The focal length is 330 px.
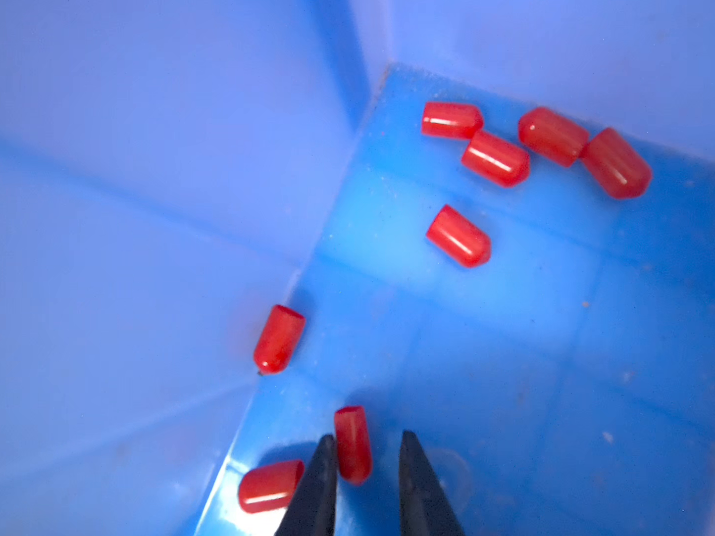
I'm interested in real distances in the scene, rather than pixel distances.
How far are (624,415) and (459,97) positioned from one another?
10.4 cm

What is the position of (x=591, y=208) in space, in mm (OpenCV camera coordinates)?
(73, -17, 100)

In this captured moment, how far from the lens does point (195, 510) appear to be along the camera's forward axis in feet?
0.343

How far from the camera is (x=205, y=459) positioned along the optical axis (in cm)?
9.9

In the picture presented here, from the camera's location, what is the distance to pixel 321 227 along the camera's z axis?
0.374 feet

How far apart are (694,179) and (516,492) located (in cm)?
10.1

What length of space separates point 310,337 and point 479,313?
0.054 metres

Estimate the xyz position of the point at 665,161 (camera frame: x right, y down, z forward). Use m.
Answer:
(0.095, -0.030, 0.097)

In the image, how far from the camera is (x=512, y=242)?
0.339 ft

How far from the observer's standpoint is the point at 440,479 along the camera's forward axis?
99mm

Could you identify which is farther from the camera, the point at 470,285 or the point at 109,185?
the point at 470,285

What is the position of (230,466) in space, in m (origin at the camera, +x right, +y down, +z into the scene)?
(-0.039, 0.058, 0.107)

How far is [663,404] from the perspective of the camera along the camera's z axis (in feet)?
0.294

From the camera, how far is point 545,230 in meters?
0.102

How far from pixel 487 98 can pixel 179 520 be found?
0.158 m

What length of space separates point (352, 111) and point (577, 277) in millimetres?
86

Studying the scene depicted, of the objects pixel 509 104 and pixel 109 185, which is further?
pixel 509 104

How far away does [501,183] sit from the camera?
0.338ft

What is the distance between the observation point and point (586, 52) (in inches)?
3.37

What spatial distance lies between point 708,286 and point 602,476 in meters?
0.059

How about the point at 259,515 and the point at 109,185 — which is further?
the point at 259,515
